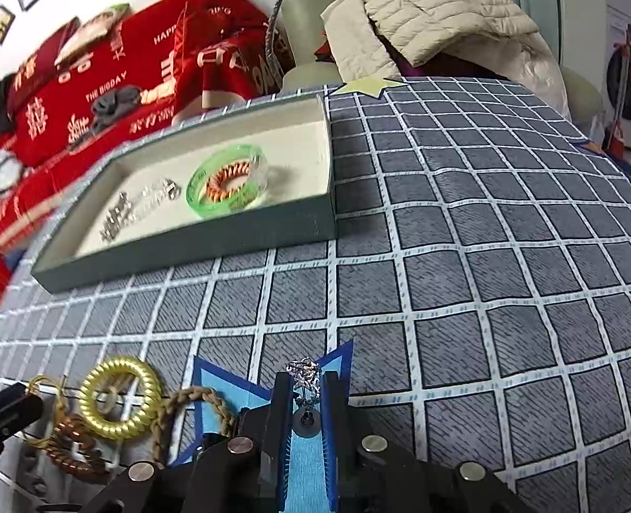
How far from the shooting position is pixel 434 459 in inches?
4.20

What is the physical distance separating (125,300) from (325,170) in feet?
0.63

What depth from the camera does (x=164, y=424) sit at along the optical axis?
13.4 centimetres

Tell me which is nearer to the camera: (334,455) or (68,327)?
(334,455)

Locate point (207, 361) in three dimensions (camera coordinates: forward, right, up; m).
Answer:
(0.161, -0.059, -0.056)

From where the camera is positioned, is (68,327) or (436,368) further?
(68,327)

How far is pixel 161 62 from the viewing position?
1264 mm

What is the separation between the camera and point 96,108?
1.13 meters

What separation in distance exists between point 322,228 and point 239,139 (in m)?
0.22

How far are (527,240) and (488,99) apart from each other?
0.28 metres

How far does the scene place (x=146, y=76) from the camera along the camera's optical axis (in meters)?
1.29

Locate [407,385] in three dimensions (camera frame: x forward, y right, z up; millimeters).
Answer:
(132, 42, -57)

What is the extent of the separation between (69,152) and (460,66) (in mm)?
1533

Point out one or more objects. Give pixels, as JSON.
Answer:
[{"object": "silver pendant chain", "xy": [304, 371]}]

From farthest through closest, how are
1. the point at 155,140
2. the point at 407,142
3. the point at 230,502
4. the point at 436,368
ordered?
1. the point at 155,140
2. the point at 407,142
3. the point at 436,368
4. the point at 230,502

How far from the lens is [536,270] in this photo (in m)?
0.16

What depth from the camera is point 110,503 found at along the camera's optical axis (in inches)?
1.59

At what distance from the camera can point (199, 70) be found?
2.698 ft
